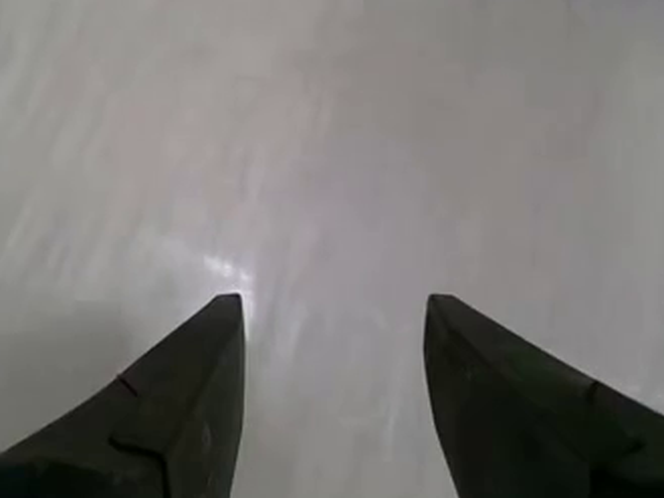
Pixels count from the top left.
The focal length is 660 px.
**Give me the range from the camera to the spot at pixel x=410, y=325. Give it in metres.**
0.168 m

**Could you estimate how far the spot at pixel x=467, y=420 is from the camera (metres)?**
0.088 m

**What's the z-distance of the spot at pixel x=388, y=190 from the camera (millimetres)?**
171 mm

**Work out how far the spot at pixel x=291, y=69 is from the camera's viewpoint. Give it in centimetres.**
16.3 cm

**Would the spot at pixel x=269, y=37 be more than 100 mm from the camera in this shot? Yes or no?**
yes

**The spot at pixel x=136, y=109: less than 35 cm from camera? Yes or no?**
yes

